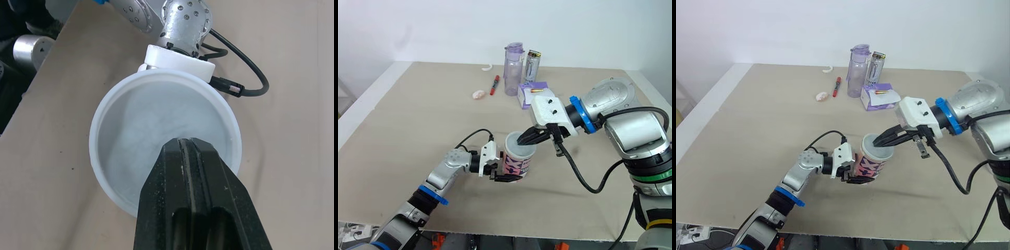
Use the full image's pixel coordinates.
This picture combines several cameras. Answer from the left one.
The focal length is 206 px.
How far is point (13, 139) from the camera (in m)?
0.208
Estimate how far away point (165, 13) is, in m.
0.211
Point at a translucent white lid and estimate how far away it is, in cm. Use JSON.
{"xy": [136, 119], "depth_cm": 10.3}
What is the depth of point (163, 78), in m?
0.094
